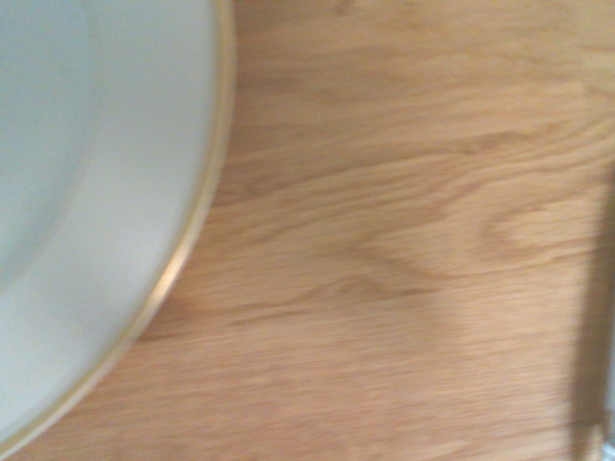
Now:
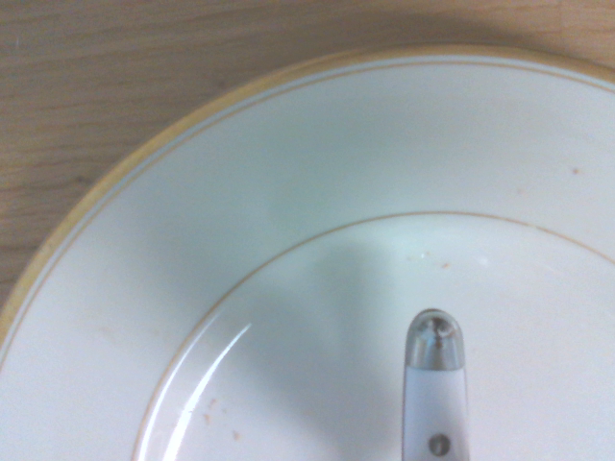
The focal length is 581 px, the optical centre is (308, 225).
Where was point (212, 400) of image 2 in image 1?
out of view
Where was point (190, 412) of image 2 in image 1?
out of view
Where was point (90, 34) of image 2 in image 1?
out of view
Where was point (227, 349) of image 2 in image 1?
out of view
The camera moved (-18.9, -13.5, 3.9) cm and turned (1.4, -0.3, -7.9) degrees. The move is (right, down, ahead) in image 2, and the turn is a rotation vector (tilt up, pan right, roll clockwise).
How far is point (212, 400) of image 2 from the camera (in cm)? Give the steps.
Same point in image 1: out of view, so can't triangulate
Depth: about 17.5 cm
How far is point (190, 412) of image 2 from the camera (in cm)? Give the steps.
Same point in image 1: out of view, so can't triangulate
Depth: about 17.5 cm
